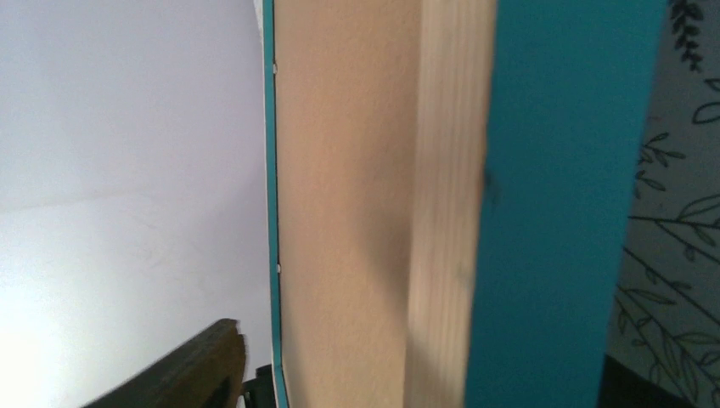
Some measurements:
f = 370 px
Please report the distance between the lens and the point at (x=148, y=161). 57.8 cm
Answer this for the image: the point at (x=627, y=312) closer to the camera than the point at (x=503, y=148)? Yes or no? no
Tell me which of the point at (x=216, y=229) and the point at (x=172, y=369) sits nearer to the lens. the point at (x=172, y=369)
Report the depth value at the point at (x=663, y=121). 6.4 cm
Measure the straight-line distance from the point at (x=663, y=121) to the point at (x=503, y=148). 4.0 cm
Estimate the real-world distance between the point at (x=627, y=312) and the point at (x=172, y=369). 9.3 cm
